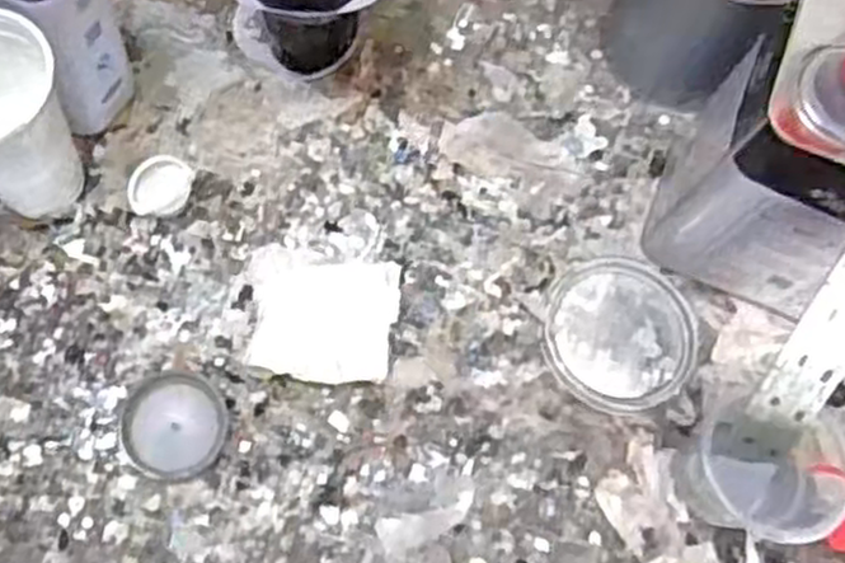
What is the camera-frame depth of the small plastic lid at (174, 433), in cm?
54.4
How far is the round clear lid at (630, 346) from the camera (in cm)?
58.0
